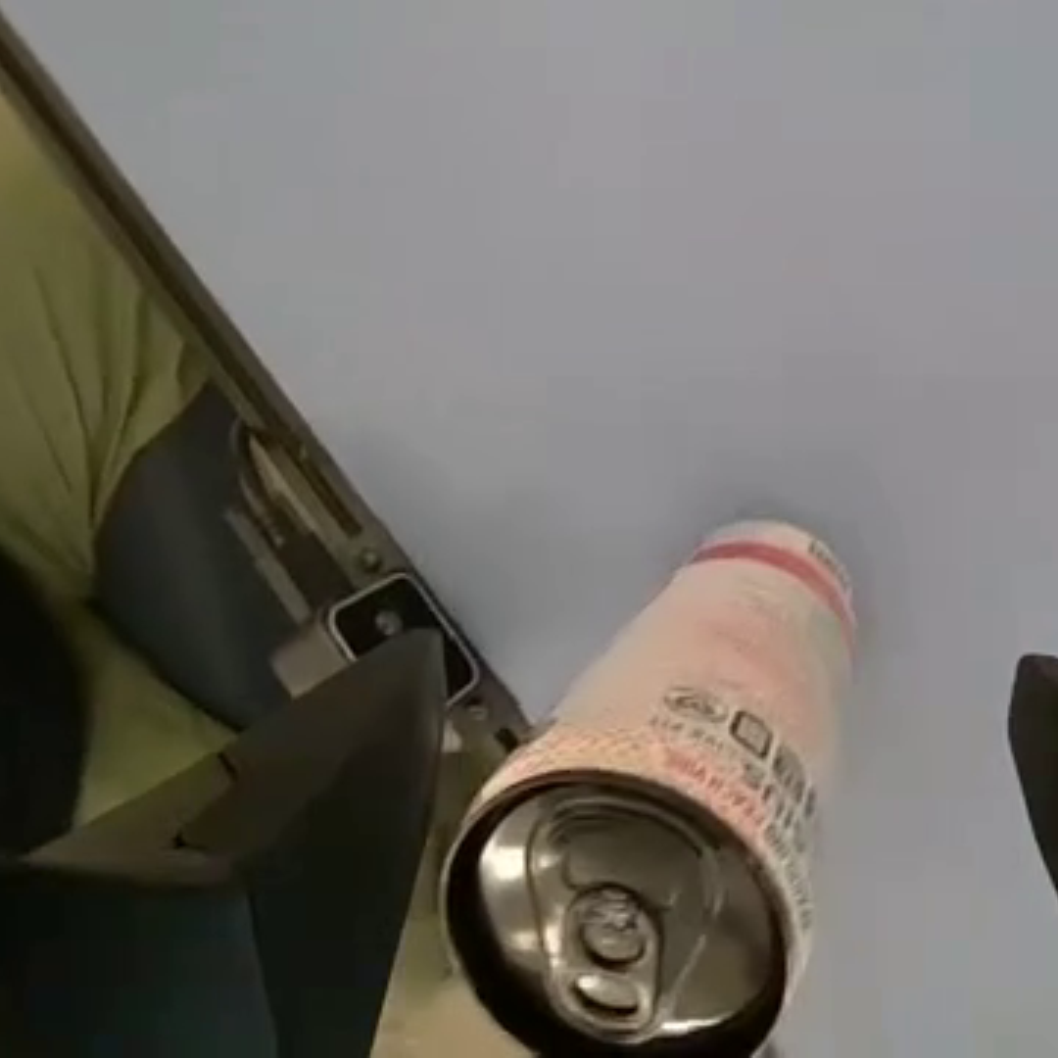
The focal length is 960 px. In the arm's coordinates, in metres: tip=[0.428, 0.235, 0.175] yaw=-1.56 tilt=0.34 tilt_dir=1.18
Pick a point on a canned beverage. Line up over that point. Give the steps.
Canned beverage: at (630, 909)
Going straight down, the gripper lands at: (870, 482)
Offset right in the picture ~ -0.017 m
Offset up in the picture ~ -0.039 m
Picture right, in the arm's axes = (cos(yaw), sin(yaw)) = (cos(-1.56), sin(-1.56)) = (0.011, -1.000)
Picture up, in the arm's axes = (-sin(yaw), cos(yaw)) = (1.000, 0.011)
Move = offset right * picture right + offset up * picture up = -0.017 * (0.011, -1.000) + (-0.039) * (1.000, 0.011) = (-0.039, 0.017) m
Target = tip + move = (0.428, 0.235) + (-0.039, 0.017) = (0.389, 0.252) m
Distance to move = sqrt((-0.039)**2 + 0.017**2) = 0.043 m
Lined up before the move (within 0.02 m)? 0.043 >= 0.02, so no
